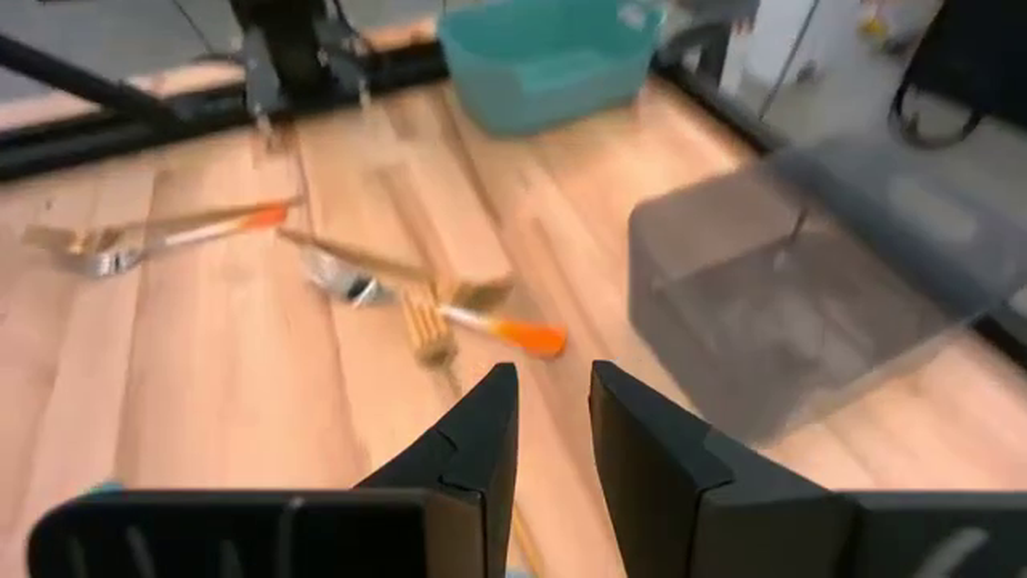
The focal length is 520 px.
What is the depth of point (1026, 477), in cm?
27.4
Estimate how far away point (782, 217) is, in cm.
38.1
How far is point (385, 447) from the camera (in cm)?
30.3
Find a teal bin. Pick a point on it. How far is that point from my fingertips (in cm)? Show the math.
Where the fingertips would meet: at (561, 381), depth ~ 10.9 cm
Teal bin: at (548, 56), depth ~ 59.5 cm
Ahead = object depth - fingertip depth = 59.5 - 10.9 = 48.6 cm
Right of the fingertips ~ 3.3 cm
Down from the fingertips ~ -28.8 cm
Total distance = sqrt(ahead**2 + right**2 + down**2) = sqrt(48.6**2 + 3.3**2 + (-28.8)**2) = 56.6 cm
